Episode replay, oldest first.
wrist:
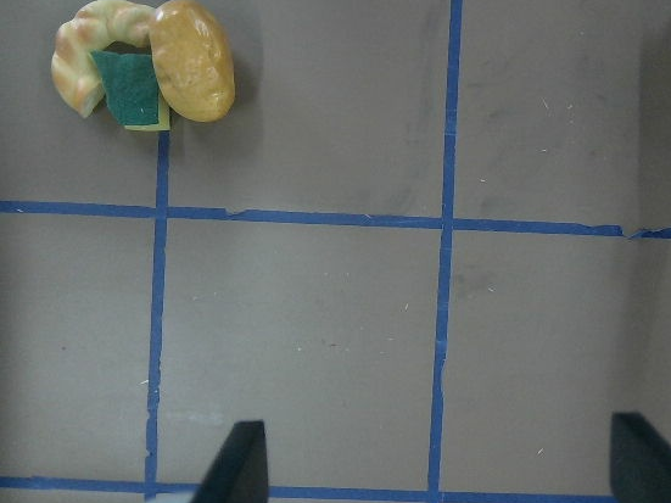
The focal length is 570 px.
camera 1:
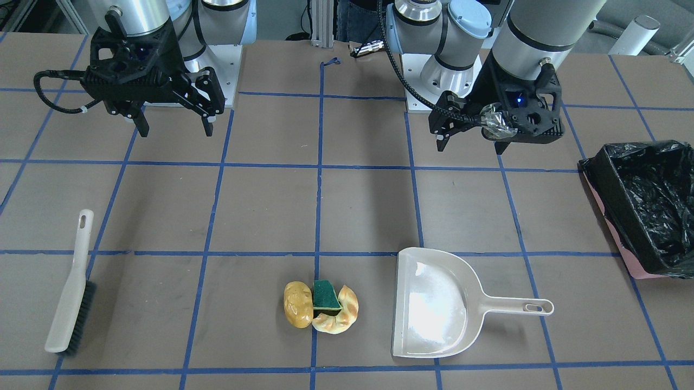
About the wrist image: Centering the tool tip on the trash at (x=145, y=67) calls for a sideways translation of 8.3 in to the left.
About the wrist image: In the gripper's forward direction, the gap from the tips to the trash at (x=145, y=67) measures 12.1 in.
